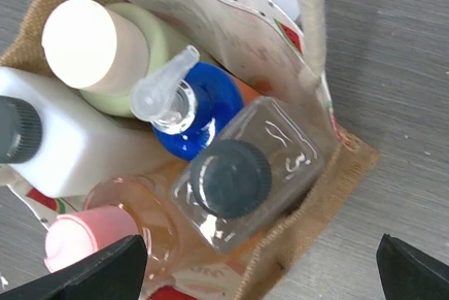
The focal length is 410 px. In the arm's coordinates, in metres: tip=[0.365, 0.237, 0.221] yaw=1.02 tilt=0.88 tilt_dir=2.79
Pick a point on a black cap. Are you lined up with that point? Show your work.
Black cap: pixel (5, 124)
Spot straight below the gripper: (289, 229)
Error right in the image ≈ -0.141 m
Error up in the image ≈ 0.054 m
Image right, in the arm's axes = (cos(yaw), sin(yaw)) = (cos(1.02), sin(1.02)) = (0.523, 0.852)
Image up, in the arm's axes = (-sin(yaw), cos(yaw)) = (-0.852, 0.523)
Move = error right × image right + error up × image up = -0.141 × (0.523, 0.852) + 0.054 × (-0.852, 0.523) = (-0.120, -0.092) m
New position = tip + move = (0.365, 0.237) + (-0.120, -0.092) = (0.245, 0.145) m
Distance to move = √((-0.120)² + (-0.092)²) = 0.151 m
Lined up (within 0.02 m)? 0.151 ≥ 0.02, so no
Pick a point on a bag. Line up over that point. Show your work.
Bag: pixel (215, 6)
Spot straight below the gripper: (289, 229)
Error right in the image ≈ -0.052 m
Error up in the image ≈ 0.132 m
Image right, in the arm's axes = (cos(yaw), sin(yaw)) = (cos(1.02), sin(1.02)) = (0.523, 0.852)
Image up, in the arm's axes = (-sin(yaw), cos(yaw)) = (-0.852, 0.523)
Move = error right × image right + error up × image up = -0.052 × (0.523, 0.852) + 0.132 × (-0.852, 0.523) = (-0.140, 0.025) m
New position = tip + move = (0.365, 0.237) + (-0.140, 0.025) = (0.225, 0.262) m
Distance to move = √((-0.140)² + 0.025²) = 0.142 m
Lined up before moving (within 0.02 m)? 0.142 ≥ 0.02, so no
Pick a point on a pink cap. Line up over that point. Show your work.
Pink cap: pixel (78, 233)
Spot straight below the gripper: (289, 229)
Error right in the image ≈ -0.080 m
Error up in the image ≈ 0.002 m
Image right, in the arm's axes = (cos(yaw), sin(yaw)) = (cos(1.02), sin(1.02)) = (0.523, 0.852)
Image up, in the arm's axes = (-sin(yaw), cos(yaw)) = (-0.852, 0.523)
Move = error right × image right + error up × image up = -0.080 × (0.523, 0.852) + 0.002 × (-0.852, 0.523) = (-0.044, -0.067) m
New position = tip + move = (0.365, 0.237) + (-0.044, -0.067) = (0.321, 0.170) m
Distance to move = √((-0.044)² + (-0.067)²) = 0.080 m
Lined up before moving (within 0.02 m)? 0.080 ≥ 0.02, so no
